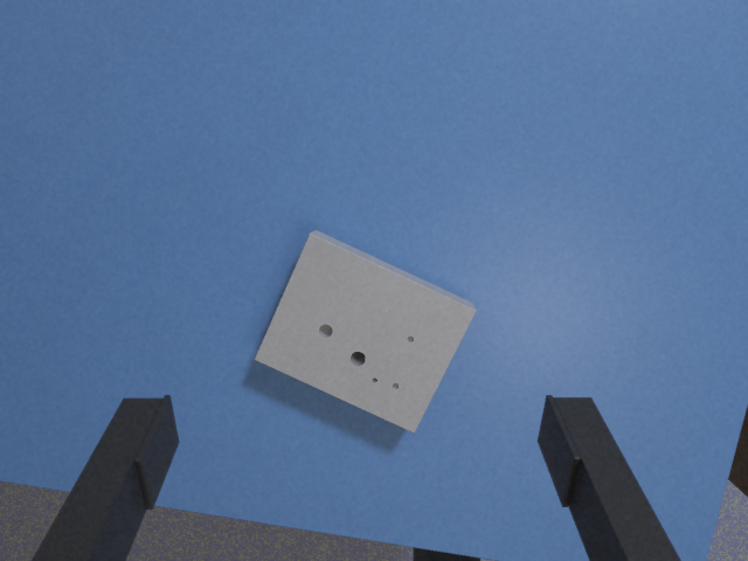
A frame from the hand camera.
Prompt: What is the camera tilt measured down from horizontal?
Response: 80°

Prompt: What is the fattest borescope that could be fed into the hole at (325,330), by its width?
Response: 0.4 inches

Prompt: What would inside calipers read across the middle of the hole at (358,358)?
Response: 0.5 inches

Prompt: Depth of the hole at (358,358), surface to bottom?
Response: 0.9 inches

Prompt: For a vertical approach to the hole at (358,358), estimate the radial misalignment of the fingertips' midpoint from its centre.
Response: 3.3 inches

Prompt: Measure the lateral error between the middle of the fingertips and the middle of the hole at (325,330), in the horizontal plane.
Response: 3.1 inches

